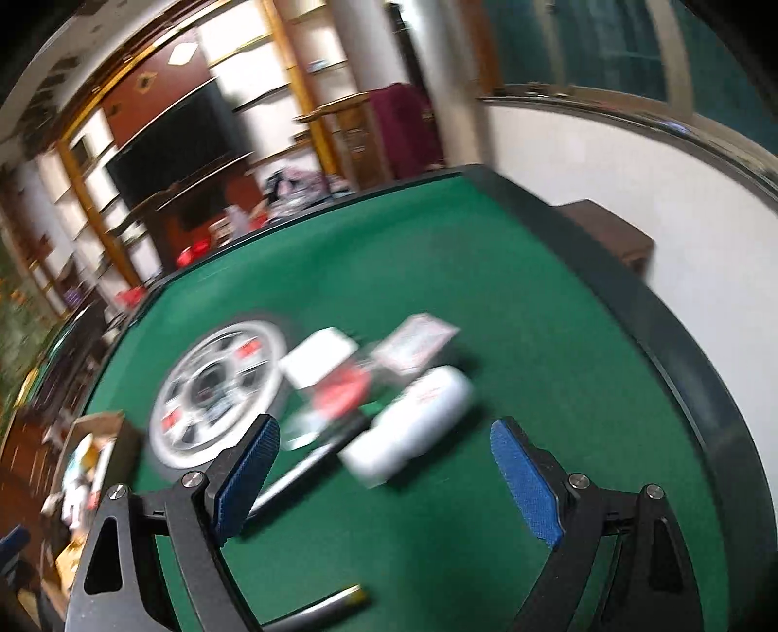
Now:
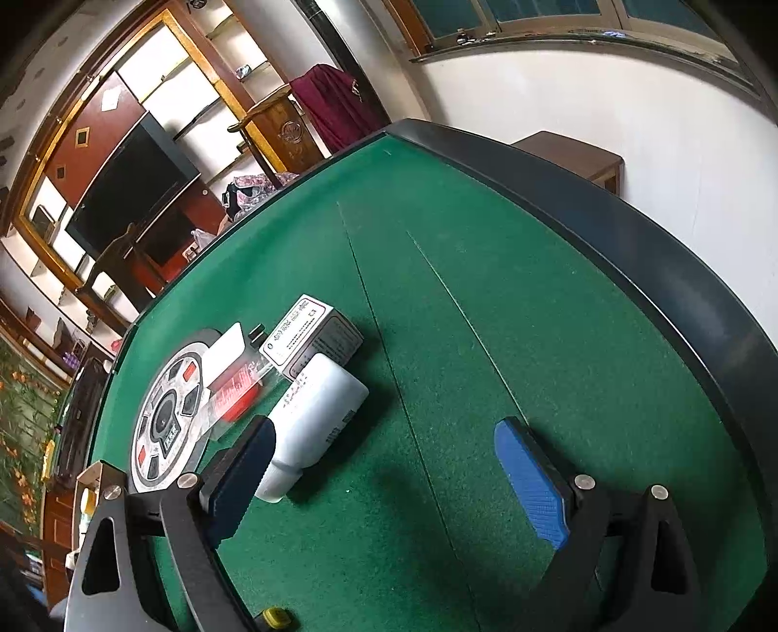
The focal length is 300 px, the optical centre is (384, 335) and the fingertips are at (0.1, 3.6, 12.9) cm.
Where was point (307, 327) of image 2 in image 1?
[430, 341]
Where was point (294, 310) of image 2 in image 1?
[413, 324]
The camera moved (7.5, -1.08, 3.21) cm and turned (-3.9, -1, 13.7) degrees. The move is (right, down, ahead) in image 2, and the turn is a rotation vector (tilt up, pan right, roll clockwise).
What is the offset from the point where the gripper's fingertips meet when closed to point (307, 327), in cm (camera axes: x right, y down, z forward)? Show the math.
In image 1: (430, 341)
Lens distortion: small
Corrected for the turn = (430, 341) rotated by (3.9, 1, -13.7) degrees = (433, 309)
Parallax in x = 433 − 307 = 126 px
Pixels from centre = 433 − 384 = 49 px
Depth = (focal length × move right − pixels from centre × move ahead) / parallax = (300 × 7.5 − 49 × 3.21) / 126 = (2250 − 157.29) / 126 = 2092.71 / 126 = 16.6 cm
Right of the camera = (x − centre x) × depth / focal length = (307 − 384) × 16.6 / 300 = -4.3 cm
Down from the camera = (y − centre y) × depth / focal length = (327 − 335) × 16.6 / 300 = -0.4 cm
From the fingertips = (right, down, depth) − fingertips = (-4.3, -0.4, 16.6) − (0.1, 3.6, 12.9) = (-4.4, -4.0, 3.7) cm
Between the fingers? no
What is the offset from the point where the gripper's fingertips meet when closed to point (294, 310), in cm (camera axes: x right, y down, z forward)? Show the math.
In image 1: (413, 324)
Lens distortion: small
Corrected for the turn = (413, 324) rotated by (3.9, 1, -13.7) degrees = (413, 296)
Parallax in x = 413 − 294 = 119 px
Pixels from centre = 413 − 384 = 29 px
Depth = (focal length × move right − pixels from centre × move ahead) / parallax = (300 × 7.5 − 29 × 3.21) / 119 = (2250 − 93.09) / 119 = 2156.91 / 119 = 18.1 cm
Right of the camera ≈ -5.6 cm
Down from the camera ≈ -1.6 cm
From the fingertips = (right, down, depth) − fingertips = (-5.6, -1.6, 18.1) − (0.1, 3.6, 12.9) = (-5.7, -5.2, 5.2) cm
Between the fingers? no
